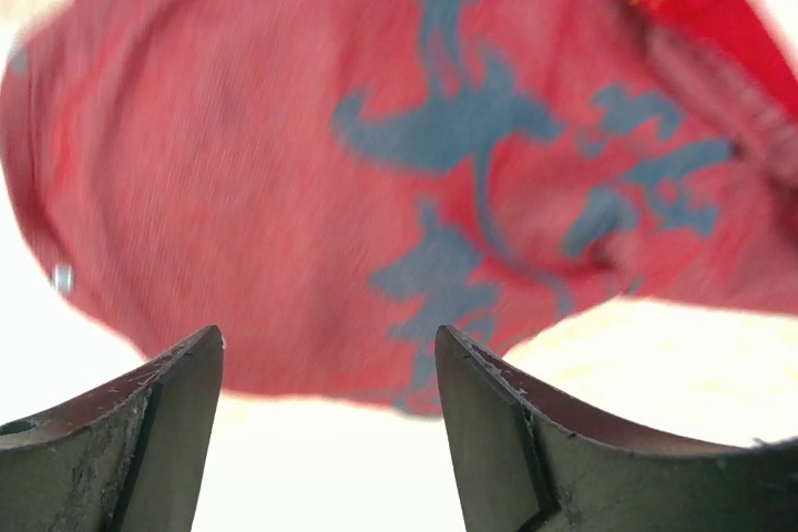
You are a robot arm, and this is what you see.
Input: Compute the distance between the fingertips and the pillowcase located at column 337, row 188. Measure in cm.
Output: 14.5
